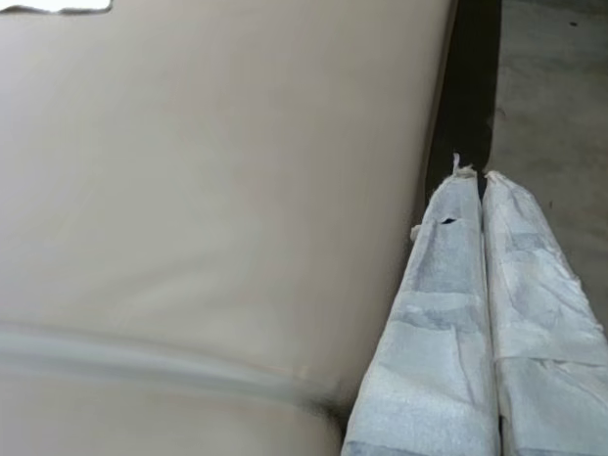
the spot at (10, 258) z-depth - 0.433 metres
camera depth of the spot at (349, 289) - 0.404 metres
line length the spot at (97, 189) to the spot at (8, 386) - 0.155 metres
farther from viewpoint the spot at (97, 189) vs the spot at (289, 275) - the spot at (97, 189)
